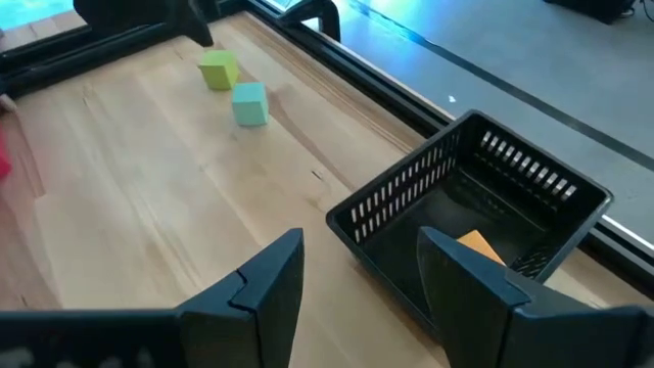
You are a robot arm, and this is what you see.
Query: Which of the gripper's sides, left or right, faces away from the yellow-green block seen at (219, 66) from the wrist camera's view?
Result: Right
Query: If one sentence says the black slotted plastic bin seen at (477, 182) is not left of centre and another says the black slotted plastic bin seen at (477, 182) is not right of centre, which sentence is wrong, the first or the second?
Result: The second
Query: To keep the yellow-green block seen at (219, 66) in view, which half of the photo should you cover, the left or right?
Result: Right
